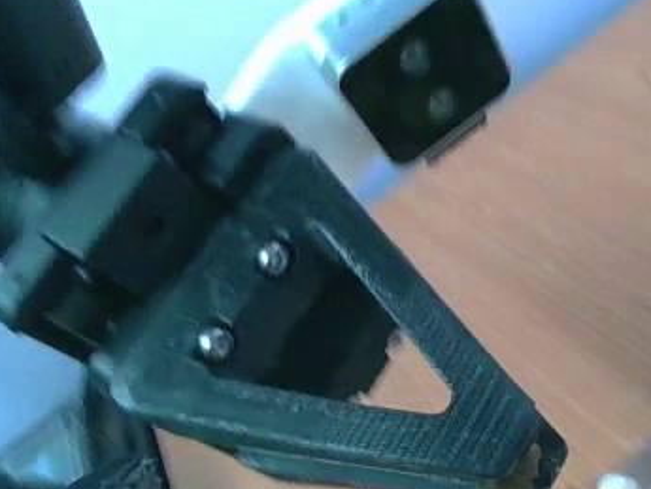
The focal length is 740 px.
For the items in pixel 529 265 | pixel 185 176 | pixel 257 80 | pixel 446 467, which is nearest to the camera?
pixel 446 467

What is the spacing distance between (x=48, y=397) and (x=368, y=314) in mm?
613

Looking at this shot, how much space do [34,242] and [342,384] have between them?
77 millimetres

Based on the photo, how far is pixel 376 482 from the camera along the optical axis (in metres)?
0.158

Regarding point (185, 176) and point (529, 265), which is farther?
point (529, 265)

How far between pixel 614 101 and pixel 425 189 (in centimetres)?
17.9

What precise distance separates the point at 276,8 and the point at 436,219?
233 millimetres

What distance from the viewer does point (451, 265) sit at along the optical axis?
0.563 metres

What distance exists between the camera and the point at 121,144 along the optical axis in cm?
16.0

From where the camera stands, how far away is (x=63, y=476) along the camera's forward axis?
651 mm

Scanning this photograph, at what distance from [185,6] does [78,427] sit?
1.255 ft

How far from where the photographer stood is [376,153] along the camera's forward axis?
8.14 inches

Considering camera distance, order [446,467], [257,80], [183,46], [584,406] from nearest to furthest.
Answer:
[446,467]
[257,80]
[584,406]
[183,46]

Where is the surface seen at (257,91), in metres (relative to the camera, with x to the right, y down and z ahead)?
(-0.017, -0.038, 0.188)

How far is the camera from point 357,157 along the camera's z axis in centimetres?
20.5

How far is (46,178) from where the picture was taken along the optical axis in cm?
20.4

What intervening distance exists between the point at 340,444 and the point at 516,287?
1.284ft

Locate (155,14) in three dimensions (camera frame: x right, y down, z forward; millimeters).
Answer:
(-137, -188, 622)

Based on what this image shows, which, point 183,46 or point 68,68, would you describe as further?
point 183,46

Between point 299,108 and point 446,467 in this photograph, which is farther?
point 299,108

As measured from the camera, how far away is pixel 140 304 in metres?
0.162

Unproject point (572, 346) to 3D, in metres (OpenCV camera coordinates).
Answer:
(0.153, 0.063, 0.443)

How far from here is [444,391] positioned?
47.4 cm
